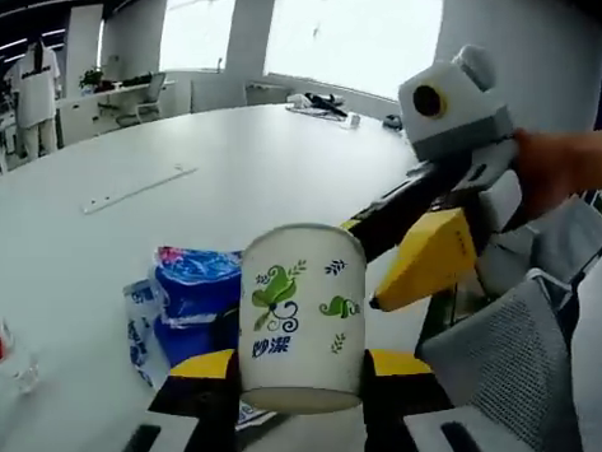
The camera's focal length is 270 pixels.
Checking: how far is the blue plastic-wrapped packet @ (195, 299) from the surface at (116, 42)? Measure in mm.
Measured in 3D, the distance from the blue plastic-wrapped packet @ (195, 299) to the surface at (116, 42) is 6665 millimetres.
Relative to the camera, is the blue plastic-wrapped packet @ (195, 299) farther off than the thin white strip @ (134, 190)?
no
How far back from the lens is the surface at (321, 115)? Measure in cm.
Looking through the camera, the surface at (321, 115) is about 150.5 centimetres away.
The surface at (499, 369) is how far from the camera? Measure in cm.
The surface at (499, 369) has a depth from the camera of 16.7 centimetres.
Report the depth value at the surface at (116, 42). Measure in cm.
In this image, the depth of the surface at (116, 42) is roughly 376.6 centimetres.
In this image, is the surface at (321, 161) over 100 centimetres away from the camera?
no
